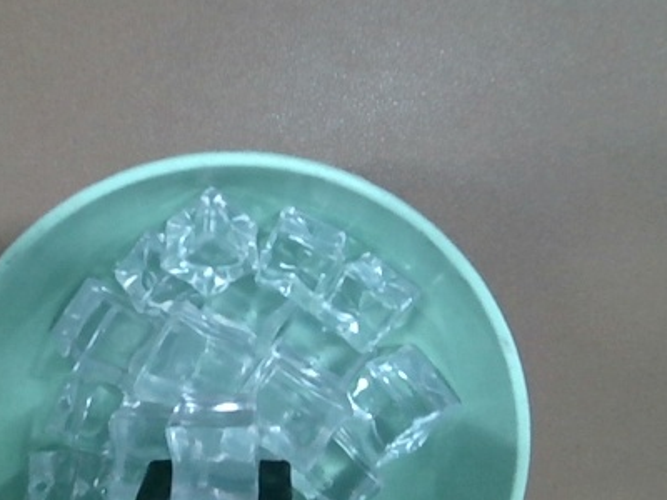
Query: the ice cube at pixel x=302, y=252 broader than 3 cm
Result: No
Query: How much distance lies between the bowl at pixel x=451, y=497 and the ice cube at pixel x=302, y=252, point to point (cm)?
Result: 7
